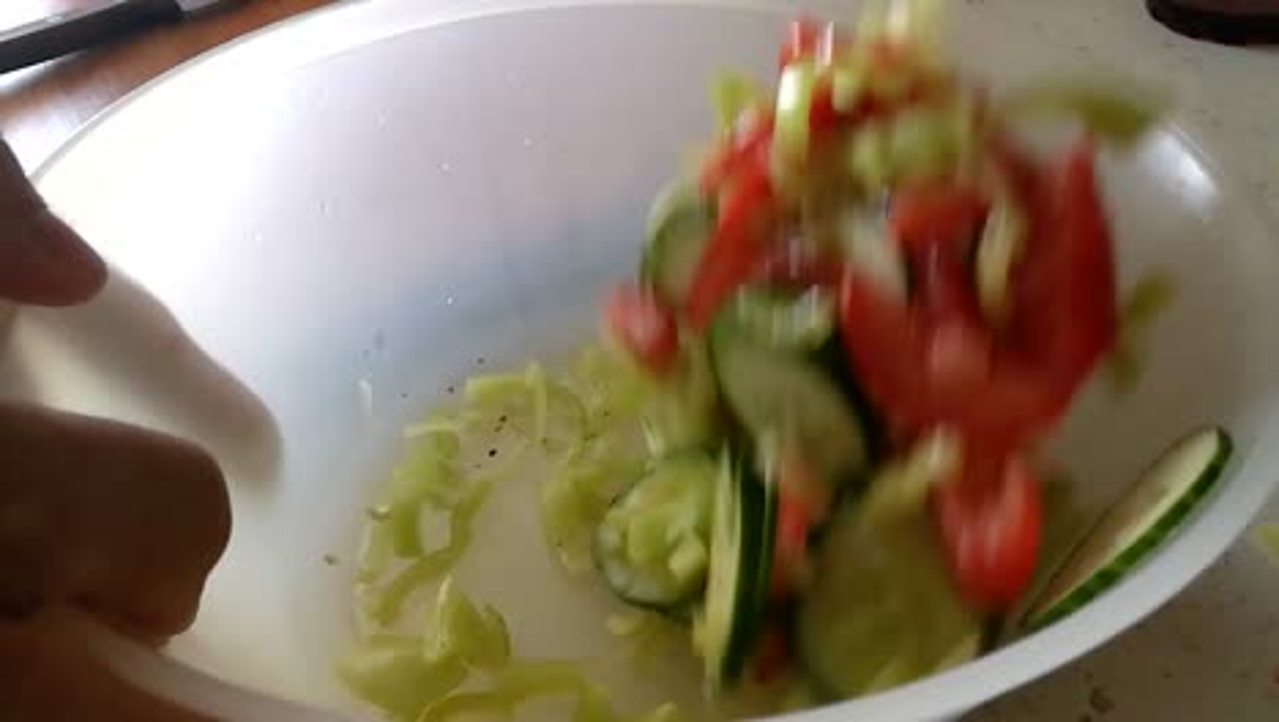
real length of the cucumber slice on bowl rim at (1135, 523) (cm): 5.2
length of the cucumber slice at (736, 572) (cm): 4.3
